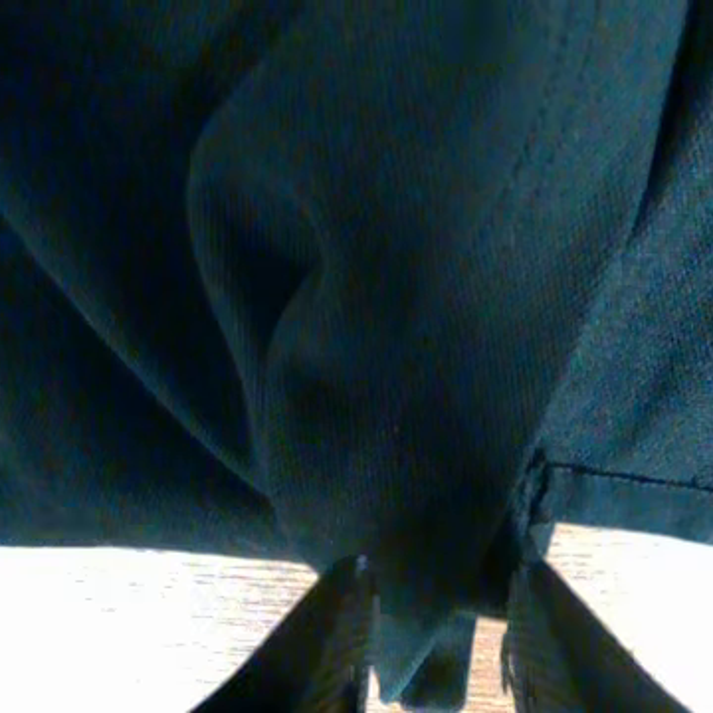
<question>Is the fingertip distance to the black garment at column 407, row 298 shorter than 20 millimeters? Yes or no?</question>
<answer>No.</answer>
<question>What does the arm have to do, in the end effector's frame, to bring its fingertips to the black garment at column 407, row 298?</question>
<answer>Left 4 millimeters, up 40 millimeters and forward 15 millimeters.</answer>
